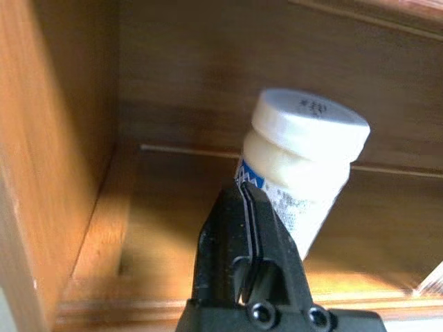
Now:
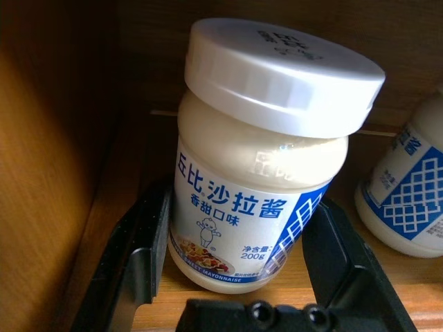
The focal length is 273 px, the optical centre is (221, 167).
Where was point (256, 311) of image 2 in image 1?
on the gripper
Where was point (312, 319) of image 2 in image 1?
on the gripper
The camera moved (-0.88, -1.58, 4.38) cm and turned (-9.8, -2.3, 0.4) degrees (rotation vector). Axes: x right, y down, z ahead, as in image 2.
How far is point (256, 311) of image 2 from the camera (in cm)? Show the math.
In image 1: it moves with the camera, so can't triangulate
Depth by eye ≈ 6.2 cm
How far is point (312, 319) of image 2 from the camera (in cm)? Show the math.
In image 1: it moves with the camera, so can't triangulate
Depth by eye ≈ 6.1 cm
